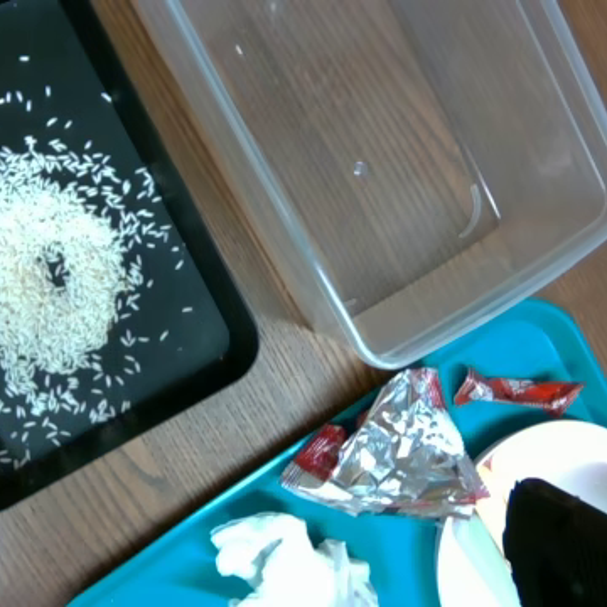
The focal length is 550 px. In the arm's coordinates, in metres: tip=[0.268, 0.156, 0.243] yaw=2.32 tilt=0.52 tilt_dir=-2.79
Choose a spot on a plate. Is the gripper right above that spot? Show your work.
Plate: at (555, 447)
Spot straight below the gripper: (157, 368)
Gap right in the image ≈ 0.267 m
Gap up in the image ≈ -0.055 m
Image right, in the arm's axes = (cos(yaw), sin(yaw)) = (cos(2.32), sin(2.32)) = (-0.681, 0.732)
Image up, in the arm's axes = (-sin(yaw), cos(yaw)) = (-0.732, -0.681)
Move = gap right · image right + gap up · image up = 0.267 · (-0.681, 0.732) + (-0.055) · (-0.732, -0.681) = (-0.142, 0.233) m
New position = tip + move = (0.268, 0.156) + (-0.142, 0.233) = (0.126, 0.389) m
Distance to move = √((-0.142)² + 0.233²) = 0.273 m
Lined up (within 0.02 m)? 0.273 ≥ 0.02, so no
